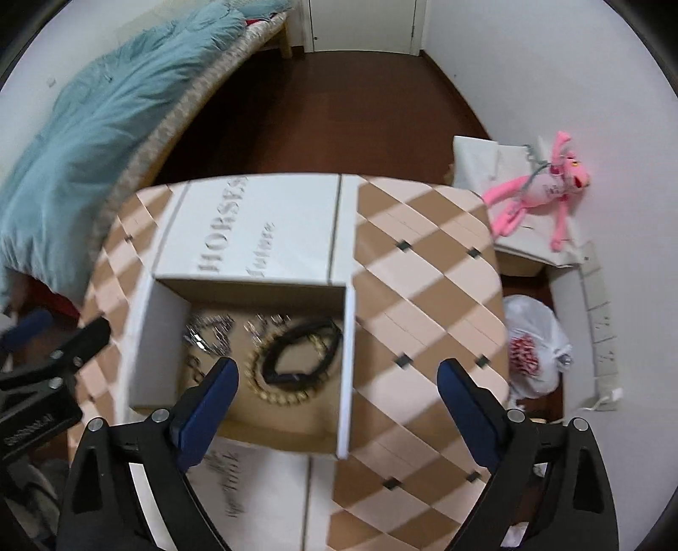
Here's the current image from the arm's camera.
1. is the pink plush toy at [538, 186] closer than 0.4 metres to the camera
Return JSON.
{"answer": false}
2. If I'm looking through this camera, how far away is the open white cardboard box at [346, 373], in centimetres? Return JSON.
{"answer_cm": 15.9}
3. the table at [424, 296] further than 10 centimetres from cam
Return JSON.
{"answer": true}
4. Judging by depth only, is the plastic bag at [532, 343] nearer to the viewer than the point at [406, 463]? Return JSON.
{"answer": false}
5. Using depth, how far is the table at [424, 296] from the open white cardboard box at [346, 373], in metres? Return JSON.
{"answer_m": 0.129}
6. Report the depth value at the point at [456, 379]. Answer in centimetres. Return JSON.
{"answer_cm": 9.1}
